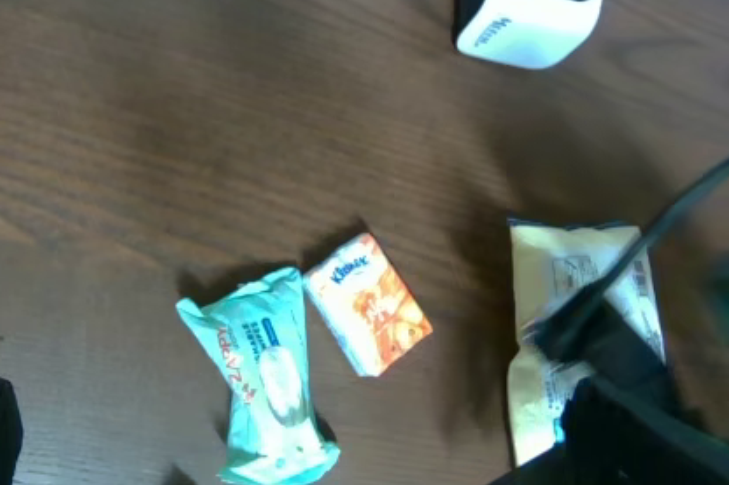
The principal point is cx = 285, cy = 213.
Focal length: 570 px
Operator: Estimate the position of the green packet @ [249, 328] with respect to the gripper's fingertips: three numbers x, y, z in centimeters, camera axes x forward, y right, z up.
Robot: (22.0, -2.0, -3.0)
